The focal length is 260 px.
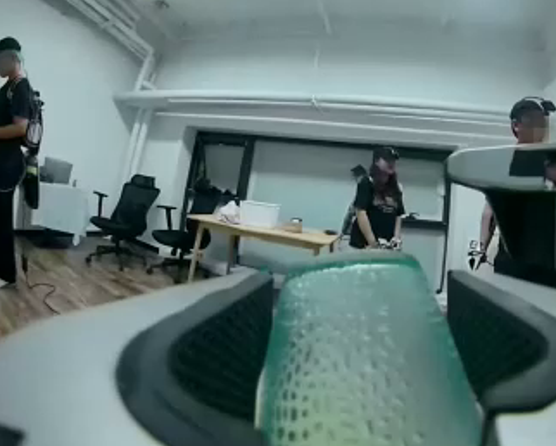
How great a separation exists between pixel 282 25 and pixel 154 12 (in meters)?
1.706

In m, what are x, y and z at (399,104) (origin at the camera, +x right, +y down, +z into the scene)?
(1.029, -1.008, 1.917)

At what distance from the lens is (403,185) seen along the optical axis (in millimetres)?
2614

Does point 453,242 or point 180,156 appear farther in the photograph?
point 180,156

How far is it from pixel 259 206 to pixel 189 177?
1.617m

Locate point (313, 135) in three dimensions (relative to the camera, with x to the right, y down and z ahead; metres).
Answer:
(0.362, -0.946, 2.745)

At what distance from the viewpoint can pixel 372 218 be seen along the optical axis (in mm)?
1850

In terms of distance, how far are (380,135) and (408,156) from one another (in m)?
0.438

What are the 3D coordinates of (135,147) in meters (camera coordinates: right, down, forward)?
(-1.896, -0.872, 3.325)

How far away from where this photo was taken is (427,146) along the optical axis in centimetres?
239.8

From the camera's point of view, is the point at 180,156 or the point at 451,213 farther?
the point at 180,156

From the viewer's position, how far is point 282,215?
122.45 inches

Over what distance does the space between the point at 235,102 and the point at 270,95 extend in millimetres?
437

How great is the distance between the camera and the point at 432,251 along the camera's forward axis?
8.319 feet

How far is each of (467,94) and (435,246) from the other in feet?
5.597

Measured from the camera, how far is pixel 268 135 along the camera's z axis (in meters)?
3.073

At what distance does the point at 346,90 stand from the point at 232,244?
80.15 inches

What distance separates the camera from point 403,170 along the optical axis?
2.600 meters

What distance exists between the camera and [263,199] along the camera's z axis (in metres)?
3.186

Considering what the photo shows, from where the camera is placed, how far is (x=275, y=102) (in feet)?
7.846
